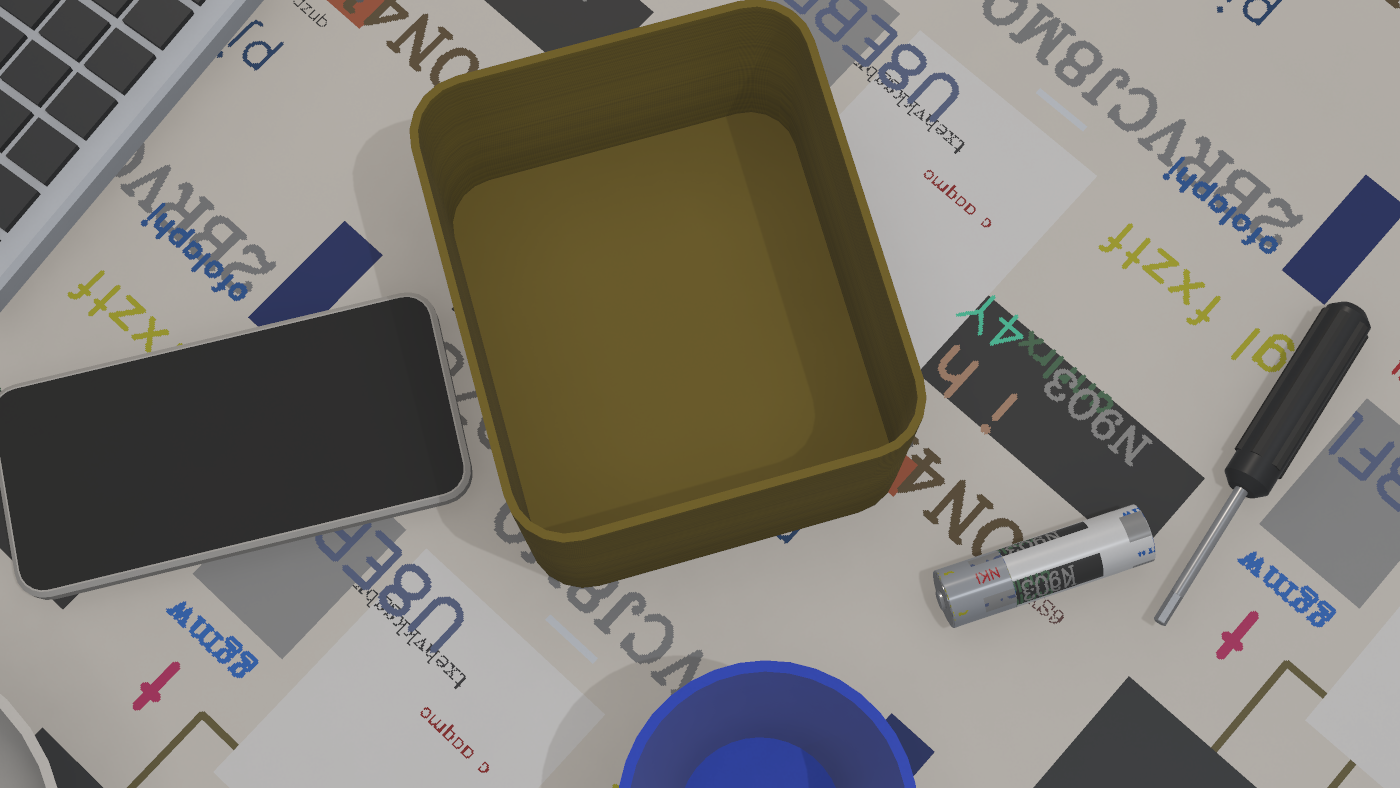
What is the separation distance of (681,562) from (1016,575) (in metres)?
0.102

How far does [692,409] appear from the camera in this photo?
0.628 meters

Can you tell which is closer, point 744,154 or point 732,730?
point 732,730

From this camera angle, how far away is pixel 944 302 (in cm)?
63.9

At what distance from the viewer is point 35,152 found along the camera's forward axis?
0.635 metres

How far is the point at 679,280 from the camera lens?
25.13 inches

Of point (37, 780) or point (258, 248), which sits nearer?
point (37, 780)

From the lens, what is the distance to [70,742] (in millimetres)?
607

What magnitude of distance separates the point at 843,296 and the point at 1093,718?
0.151 meters

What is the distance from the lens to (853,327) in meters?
0.633

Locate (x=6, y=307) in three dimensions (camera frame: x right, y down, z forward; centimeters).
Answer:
(-22.1, -2.8, 64.0)

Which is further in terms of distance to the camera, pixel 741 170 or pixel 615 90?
pixel 741 170

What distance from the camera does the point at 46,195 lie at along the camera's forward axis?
63.4cm

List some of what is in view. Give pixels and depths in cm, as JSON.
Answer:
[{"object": "phone", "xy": [229, 446], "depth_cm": 62.1}, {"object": "screwdriver", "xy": [1282, 424], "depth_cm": 61.3}]

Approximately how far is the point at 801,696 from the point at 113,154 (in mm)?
281

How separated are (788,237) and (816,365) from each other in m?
0.043

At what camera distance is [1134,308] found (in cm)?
63.9

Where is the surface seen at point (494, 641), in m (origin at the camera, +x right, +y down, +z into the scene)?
(-0.063, 0.076, 0.614)
